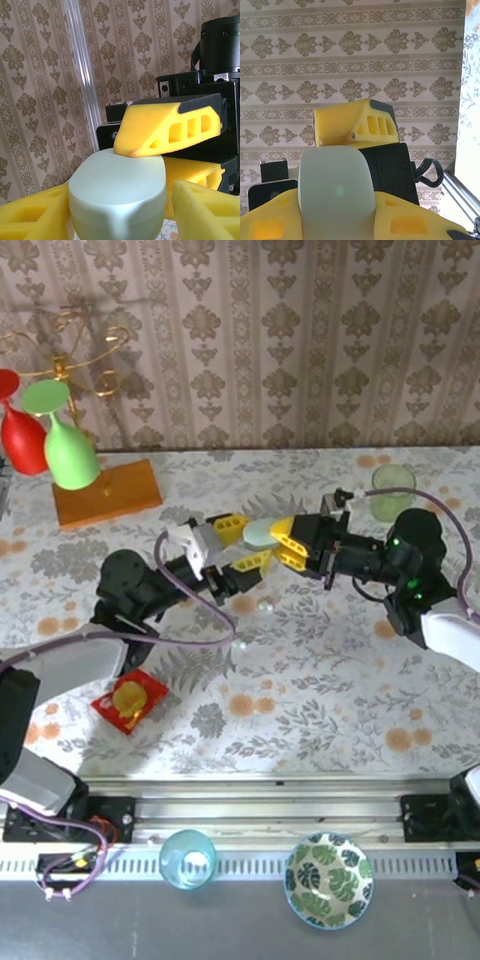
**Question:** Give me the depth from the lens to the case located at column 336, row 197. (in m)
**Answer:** ~0.076 metres

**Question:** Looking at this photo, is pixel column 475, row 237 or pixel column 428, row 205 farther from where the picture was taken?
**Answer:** pixel column 428, row 205

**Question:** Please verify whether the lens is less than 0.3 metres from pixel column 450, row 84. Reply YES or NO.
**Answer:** NO

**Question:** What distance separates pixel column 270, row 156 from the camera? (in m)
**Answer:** ~0.751 metres

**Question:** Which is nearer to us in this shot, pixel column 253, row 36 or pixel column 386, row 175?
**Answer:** pixel column 386, row 175

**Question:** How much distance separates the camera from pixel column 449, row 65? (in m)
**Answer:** ~0.708 metres

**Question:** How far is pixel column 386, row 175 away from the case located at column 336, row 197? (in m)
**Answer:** ~0.102 metres

